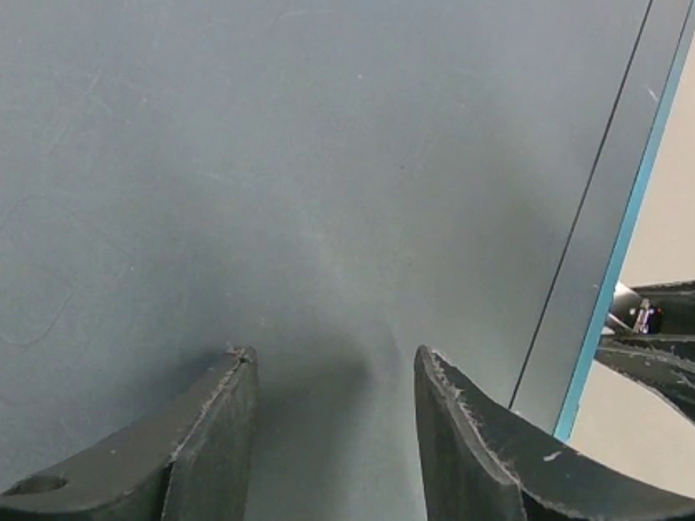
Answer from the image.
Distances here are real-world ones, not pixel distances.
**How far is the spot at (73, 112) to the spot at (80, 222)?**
Around 2.6 centimetres, point to point.

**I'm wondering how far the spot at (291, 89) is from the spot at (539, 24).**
Approximately 8.8 centimetres.

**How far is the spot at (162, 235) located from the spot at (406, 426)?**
Around 7.7 centimetres, point to point.

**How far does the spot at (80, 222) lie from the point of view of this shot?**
It's about 14.6 centimetres away.

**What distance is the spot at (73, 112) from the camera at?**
Its depth is about 15.0 centimetres.

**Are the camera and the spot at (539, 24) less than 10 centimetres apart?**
nope

